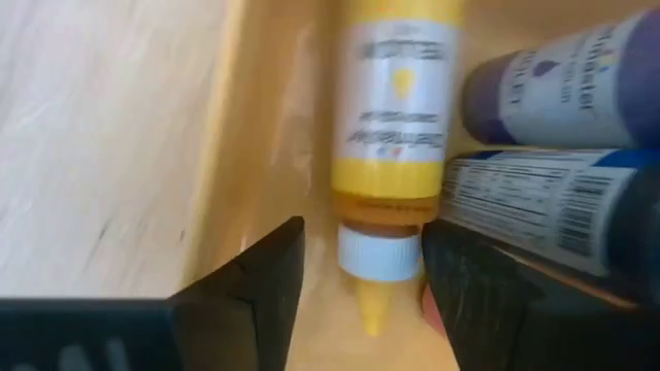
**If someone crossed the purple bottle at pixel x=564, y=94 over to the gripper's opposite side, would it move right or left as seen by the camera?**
left

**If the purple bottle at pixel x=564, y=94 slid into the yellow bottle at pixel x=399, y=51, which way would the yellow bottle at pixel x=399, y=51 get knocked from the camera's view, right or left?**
left

